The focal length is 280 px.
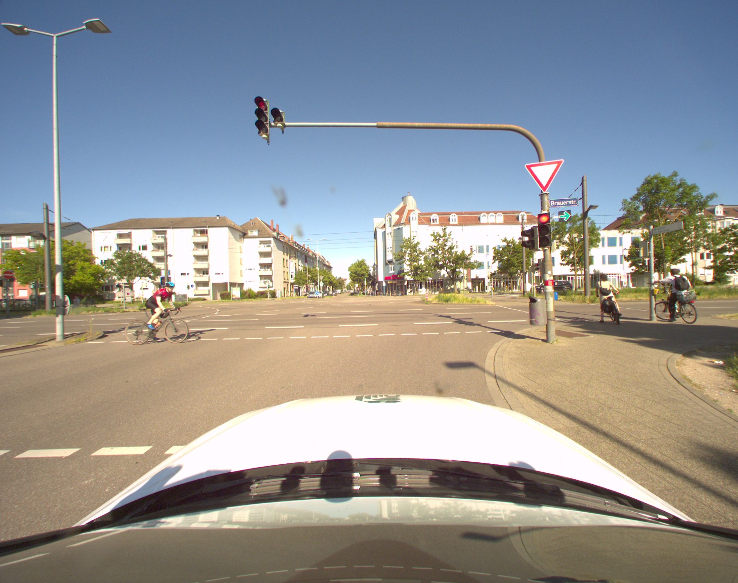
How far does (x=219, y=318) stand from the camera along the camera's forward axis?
1545 centimetres

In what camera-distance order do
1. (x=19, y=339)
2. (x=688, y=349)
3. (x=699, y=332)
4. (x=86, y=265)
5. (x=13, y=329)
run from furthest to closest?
1. (x=86, y=265)
2. (x=13, y=329)
3. (x=19, y=339)
4. (x=699, y=332)
5. (x=688, y=349)

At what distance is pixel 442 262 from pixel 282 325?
4863 cm

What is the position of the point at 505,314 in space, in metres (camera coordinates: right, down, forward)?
(6.28, 1.16, 13.22)

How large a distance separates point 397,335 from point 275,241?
62.8 metres

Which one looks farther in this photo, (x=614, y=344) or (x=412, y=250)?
(x=412, y=250)

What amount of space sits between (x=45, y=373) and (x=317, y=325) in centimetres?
721

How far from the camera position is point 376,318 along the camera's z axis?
1277 cm

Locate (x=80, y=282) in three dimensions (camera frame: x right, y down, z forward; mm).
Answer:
(-53130, -1251, 49878)

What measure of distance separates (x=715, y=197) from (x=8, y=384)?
3075cm

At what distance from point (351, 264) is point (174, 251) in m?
40.8

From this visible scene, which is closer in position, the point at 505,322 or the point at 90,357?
the point at 90,357

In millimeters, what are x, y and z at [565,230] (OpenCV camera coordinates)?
(18859, -5757, 27289)

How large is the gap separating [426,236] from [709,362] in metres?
52.1

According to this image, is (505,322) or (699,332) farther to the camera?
(505,322)

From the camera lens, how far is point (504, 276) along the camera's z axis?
185 ft

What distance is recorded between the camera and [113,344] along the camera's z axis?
817 centimetres

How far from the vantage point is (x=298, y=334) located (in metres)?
9.32

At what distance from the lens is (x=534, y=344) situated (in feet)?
21.5

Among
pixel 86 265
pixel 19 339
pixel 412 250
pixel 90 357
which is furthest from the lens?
pixel 86 265

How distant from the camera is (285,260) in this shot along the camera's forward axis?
72588 millimetres

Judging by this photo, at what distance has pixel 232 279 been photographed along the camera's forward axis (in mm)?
57833

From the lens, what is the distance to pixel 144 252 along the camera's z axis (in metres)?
55.7
